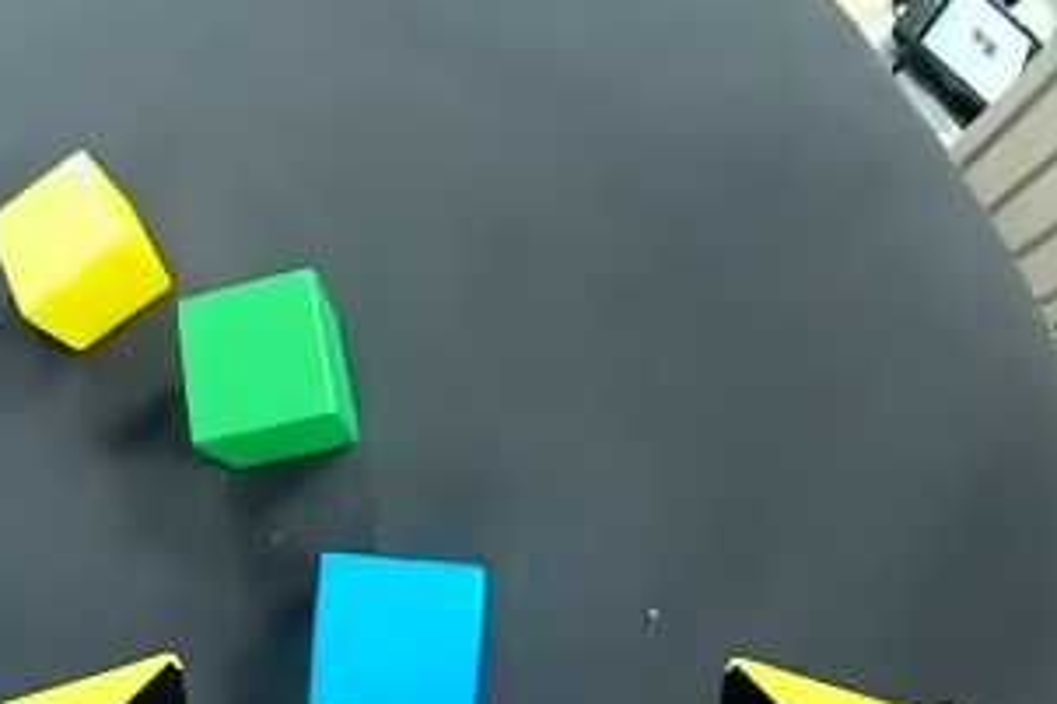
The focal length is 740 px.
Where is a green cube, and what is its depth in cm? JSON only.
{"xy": [264, 352], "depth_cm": 13.8}
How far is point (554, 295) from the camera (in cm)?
17.2
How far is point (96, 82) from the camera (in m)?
0.192
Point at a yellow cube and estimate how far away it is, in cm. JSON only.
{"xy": [71, 243], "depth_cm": 14.5}
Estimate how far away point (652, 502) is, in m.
0.160
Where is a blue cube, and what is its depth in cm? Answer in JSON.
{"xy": [397, 621], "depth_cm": 12.6}
